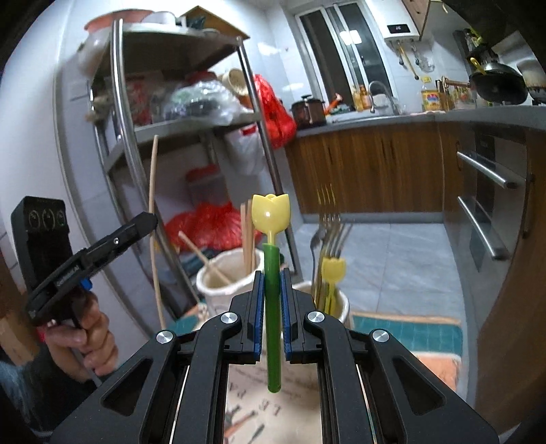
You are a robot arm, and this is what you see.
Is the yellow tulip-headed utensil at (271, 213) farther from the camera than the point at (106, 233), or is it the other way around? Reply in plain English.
Of the yellow tulip-headed utensil at (271, 213) and the point at (106, 233), the camera is farther from the point at (106, 233).
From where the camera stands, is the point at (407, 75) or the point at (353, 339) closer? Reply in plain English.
Comparing how far the point at (407, 75) and the point at (353, 339) are from the camera, the nearer is the point at (353, 339).
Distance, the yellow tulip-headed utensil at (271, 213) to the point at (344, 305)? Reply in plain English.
Measured point to point, the yellow tulip-headed utensil at (271, 213) and the point at (344, 305) are 116 mm apart.
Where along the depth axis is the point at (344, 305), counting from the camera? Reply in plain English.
From the viewpoint of this photo, the point at (344, 305) is 175 mm away.
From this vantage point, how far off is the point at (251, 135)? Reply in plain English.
The point at (251, 135) is at a depth of 933 mm.
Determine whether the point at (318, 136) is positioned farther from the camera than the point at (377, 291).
Yes
